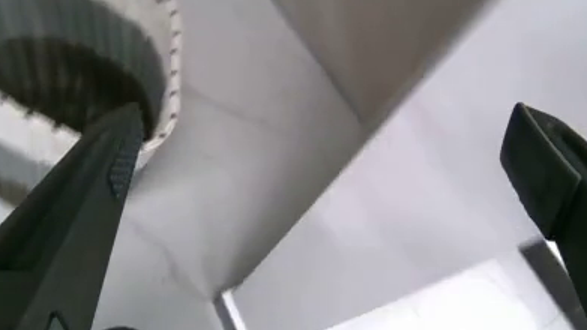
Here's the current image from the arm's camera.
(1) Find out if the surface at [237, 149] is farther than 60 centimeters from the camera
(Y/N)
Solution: Y
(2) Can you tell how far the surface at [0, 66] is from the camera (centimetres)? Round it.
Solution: Its depth is about 95 centimeters.
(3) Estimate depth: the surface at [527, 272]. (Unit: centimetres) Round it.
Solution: 132 centimeters from the camera.
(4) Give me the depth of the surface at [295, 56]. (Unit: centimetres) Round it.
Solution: Roughly 137 centimeters.
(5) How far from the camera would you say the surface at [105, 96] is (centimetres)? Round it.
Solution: It's 103 centimeters away.
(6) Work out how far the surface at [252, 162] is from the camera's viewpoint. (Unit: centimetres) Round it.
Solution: It's roughly 118 centimeters from the lens.
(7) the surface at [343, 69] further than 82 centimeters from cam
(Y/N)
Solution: Y
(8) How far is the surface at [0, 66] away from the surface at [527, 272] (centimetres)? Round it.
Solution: About 137 centimeters apart.
